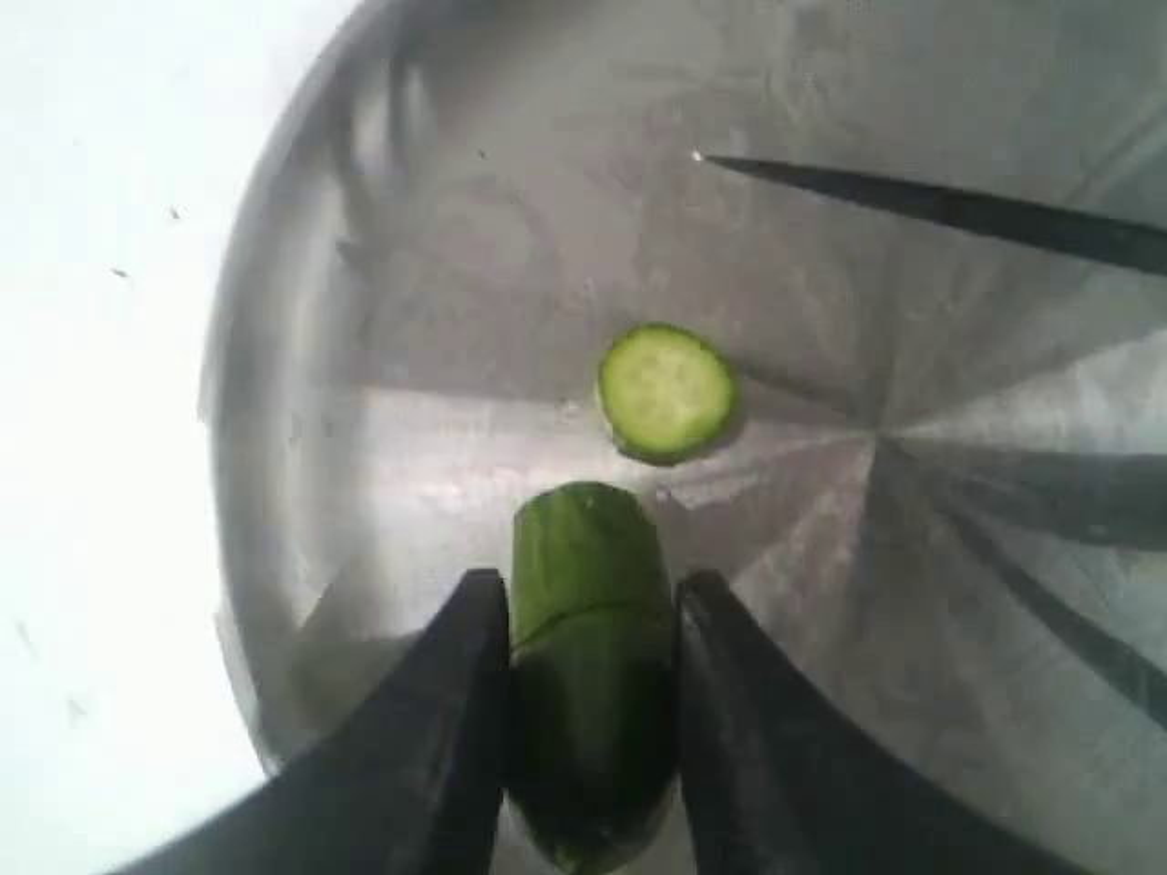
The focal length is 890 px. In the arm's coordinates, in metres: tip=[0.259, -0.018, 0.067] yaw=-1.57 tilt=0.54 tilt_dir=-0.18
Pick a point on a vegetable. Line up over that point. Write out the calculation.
Vegetable: pixel (589, 638)
Spot straight below the gripper: (592, 636)
Gap right in the image: about -0.002 m
Gap up in the image: about 0.001 m
Image right, in the arm's axes = (cos(yaw), sin(yaw)) = (cos(-1.57), sin(-1.57)) = (0.001, -1.000)
Image up, in the arm's axes = (-sin(yaw), cos(yaw)) = (1.000, 0.001)
Move = gap right * image right + gap up * image up = -0.002 * (0.001, -1.000) + 0.001 * (1.000, 0.001) = (0.001, 0.002) m
Goal = tip + move = (0.259, -0.018) + (0.001, 0.002) = (0.260, -0.016) m
Distance to move = sqrt(0.001^2 + 0.002^2) = 0.002 m
Lined up already (within 0.02 m)? 0.002 < 0.02, so yes
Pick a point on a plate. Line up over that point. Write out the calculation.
Plate: pixel (365, 274)
Spot straight below the gripper: (592, 636)
Gap right in the image: about -0.039 m
Gap up in the image: about 0.066 m
Image right, in the arm's axes = (cos(yaw), sin(yaw)) = (cos(-1.57), sin(-1.57)) = (0.001, -1.000)
Image up, in the arm's axes = (-sin(yaw), cos(yaw)) = (1.000, 0.001)
Move = gap right * image right + gap up * image up = -0.039 * (0.001, -1.000) + 0.066 * (1.000, 0.001) = (0.066, 0.039) m
Goal = tip + move = (0.259, -0.018) + (0.066, 0.039) = (0.325, 0.021) m
Distance to move = sqrt(0.066^2 + 0.039^2) = 0.077 m
Lined up already (within 0.02 m)? 0.077 >= 0.02, so no
